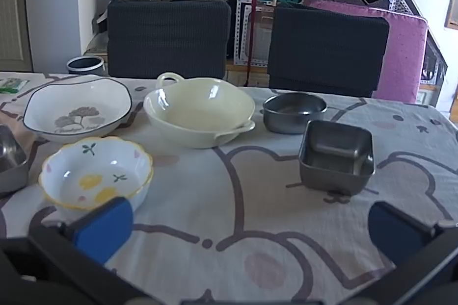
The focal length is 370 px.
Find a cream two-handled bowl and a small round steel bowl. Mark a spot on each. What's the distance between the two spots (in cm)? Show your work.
Cream two-handled bowl: at (195, 112), depth ≈ 62.6 cm
Small round steel bowl: at (288, 112), depth ≈ 64.3 cm
Offset in the image plane ≈ 16.1 cm
Depth offset = 64.3 - 62.6 = 1.7 cm
Total distance = √(offset in the image plane² + depth offset²) = √(16.1² + 1.7²) = 16.2 cm
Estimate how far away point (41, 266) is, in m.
0.07
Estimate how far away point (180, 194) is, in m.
0.46
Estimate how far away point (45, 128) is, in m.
0.55
